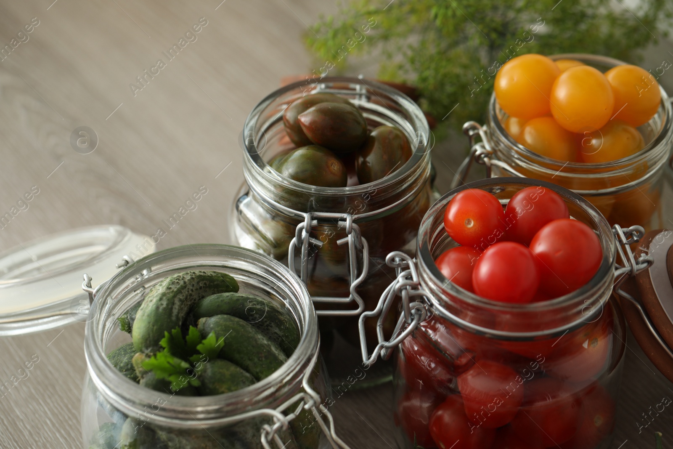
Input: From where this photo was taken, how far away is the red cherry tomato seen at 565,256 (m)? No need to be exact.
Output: about 0.40 meters
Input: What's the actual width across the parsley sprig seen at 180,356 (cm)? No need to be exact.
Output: about 3 centimeters
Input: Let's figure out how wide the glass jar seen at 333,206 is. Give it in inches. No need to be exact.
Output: about 4 inches
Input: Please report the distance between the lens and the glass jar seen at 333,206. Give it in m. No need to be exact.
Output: about 0.46 meters
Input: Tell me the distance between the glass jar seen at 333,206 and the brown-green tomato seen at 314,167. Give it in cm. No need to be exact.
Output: about 2 centimeters
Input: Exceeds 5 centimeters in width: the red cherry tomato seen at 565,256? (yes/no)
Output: no
